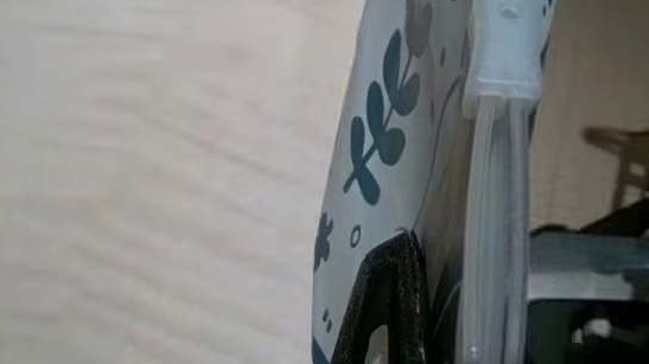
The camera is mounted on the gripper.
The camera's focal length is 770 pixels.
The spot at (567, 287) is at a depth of 82cm.
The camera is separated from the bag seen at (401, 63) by 14cm.
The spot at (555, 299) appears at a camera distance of 82cm.
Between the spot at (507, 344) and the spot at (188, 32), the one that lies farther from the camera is the spot at (188, 32).
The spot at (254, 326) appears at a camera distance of 24cm.
